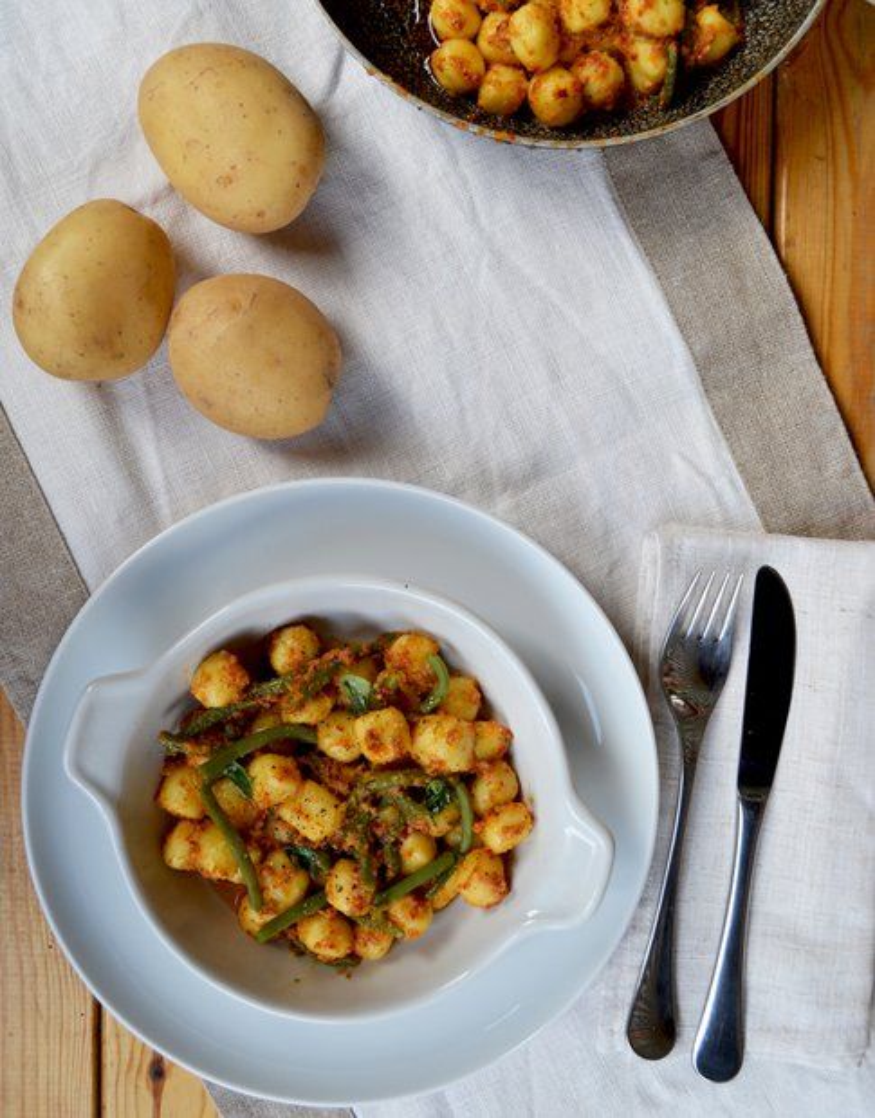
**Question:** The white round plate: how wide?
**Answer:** 10.3 inches

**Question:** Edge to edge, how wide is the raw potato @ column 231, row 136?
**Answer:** 2.5 inches

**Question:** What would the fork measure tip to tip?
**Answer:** 8.3 inches

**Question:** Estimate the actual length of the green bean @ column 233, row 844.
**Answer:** 2.2 inches

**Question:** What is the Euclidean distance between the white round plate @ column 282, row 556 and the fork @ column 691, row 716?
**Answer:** 7.4 inches

